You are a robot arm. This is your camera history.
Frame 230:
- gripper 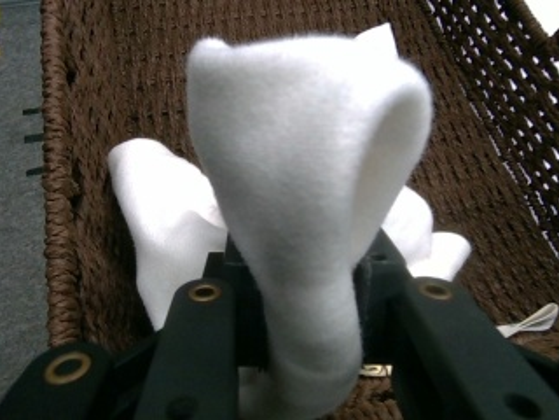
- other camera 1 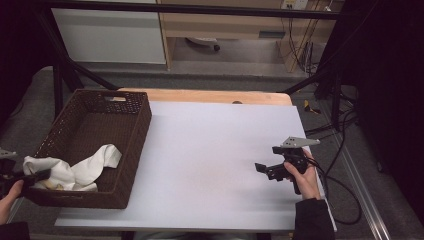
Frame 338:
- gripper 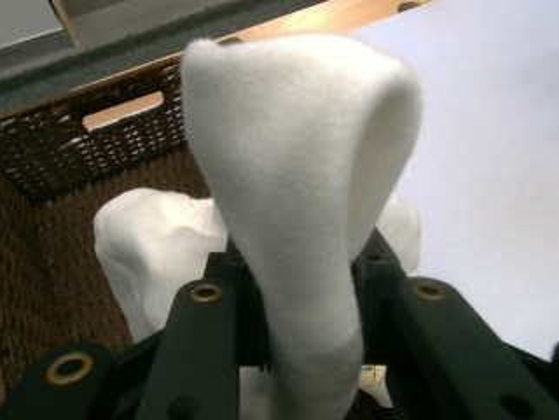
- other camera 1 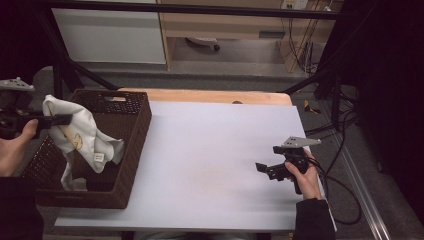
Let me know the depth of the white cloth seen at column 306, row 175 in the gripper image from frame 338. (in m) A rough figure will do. around 0.06m
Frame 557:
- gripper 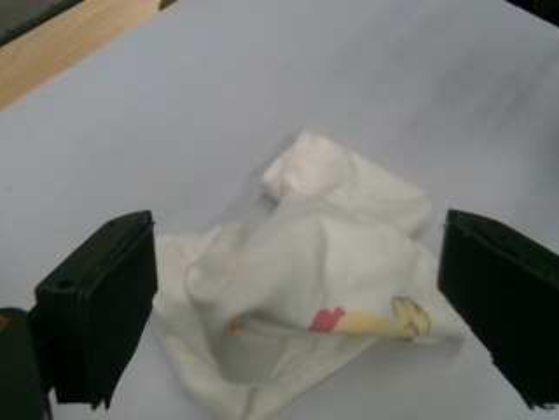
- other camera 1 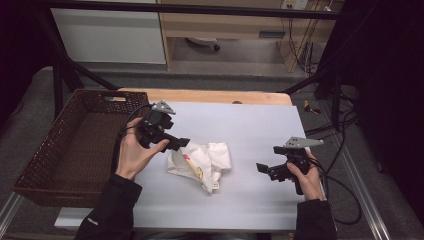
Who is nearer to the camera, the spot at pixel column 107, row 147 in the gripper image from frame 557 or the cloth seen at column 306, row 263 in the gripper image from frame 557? the cloth seen at column 306, row 263 in the gripper image from frame 557
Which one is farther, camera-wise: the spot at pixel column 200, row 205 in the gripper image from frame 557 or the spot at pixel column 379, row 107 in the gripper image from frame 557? the spot at pixel column 379, row 107 in the gripper image from frame 557
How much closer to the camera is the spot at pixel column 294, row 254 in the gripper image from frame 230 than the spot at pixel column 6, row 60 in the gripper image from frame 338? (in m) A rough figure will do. 1.17m
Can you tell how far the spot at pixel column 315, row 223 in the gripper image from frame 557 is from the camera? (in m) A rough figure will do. around 0.20m
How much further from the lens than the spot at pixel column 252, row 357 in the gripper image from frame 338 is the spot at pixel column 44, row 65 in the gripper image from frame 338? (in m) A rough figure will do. around 1.19m
